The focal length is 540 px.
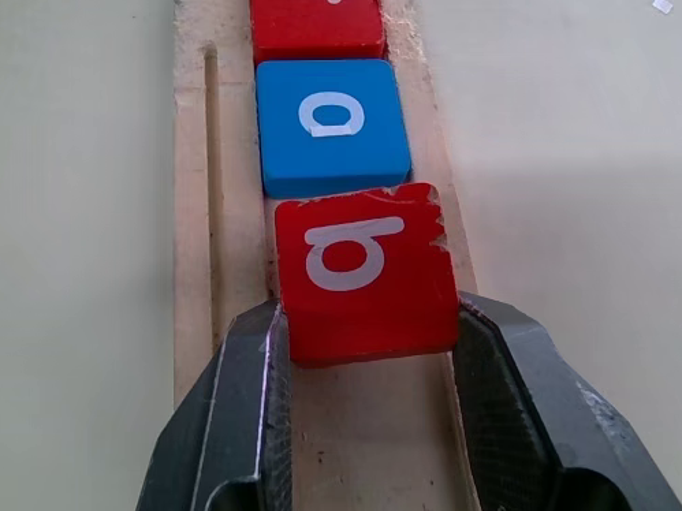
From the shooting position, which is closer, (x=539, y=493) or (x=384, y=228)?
(x=539, y=493)

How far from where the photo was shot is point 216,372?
0.07 meters

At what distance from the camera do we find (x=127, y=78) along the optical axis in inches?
5.19

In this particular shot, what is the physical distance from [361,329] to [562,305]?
0.05m

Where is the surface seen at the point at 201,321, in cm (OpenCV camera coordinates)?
(-2.8, 1.3, 10.5)

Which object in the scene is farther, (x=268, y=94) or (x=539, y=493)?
(x=268, y=94)

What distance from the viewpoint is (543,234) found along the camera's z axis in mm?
128

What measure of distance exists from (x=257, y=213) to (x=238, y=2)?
63 millimetres

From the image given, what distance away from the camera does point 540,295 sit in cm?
12.1

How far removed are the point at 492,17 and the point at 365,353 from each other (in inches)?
4.47

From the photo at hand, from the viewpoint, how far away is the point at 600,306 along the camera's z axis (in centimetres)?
12.1

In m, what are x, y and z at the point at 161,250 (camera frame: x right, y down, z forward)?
(-0.039, -0.001, 0.116)

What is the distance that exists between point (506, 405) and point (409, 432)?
0.117ft

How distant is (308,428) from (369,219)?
0.134 feet

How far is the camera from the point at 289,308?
9.4cm

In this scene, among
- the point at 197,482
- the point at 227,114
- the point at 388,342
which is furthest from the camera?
the point at 227,114

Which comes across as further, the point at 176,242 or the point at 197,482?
the point at 176,242

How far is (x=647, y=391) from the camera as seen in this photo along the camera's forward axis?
114 mm

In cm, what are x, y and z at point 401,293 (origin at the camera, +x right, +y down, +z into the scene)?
(1.0, 0.7, 9.4)

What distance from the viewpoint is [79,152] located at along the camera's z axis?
12.2 cm

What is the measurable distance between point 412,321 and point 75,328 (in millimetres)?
67

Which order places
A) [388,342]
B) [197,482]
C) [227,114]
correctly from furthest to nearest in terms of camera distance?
[227,114] → [388,342] → [197,482]

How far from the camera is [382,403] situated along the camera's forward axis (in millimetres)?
104
